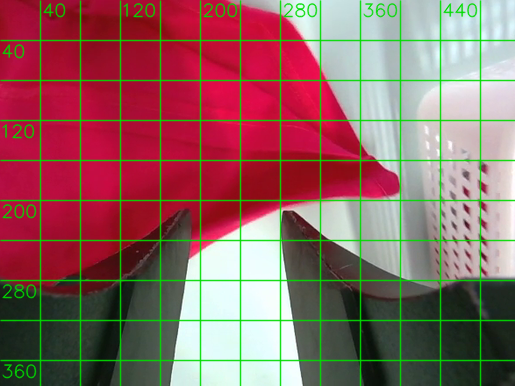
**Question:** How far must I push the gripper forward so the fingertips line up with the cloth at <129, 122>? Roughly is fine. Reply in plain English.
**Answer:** Estimated 61 mm.

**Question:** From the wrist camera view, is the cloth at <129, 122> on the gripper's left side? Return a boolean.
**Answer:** True

